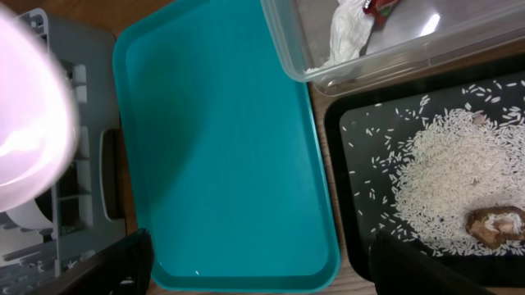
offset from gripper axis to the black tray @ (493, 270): Right: 21.8 cm / down: 13.8 cm
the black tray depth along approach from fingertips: 10.7 cm
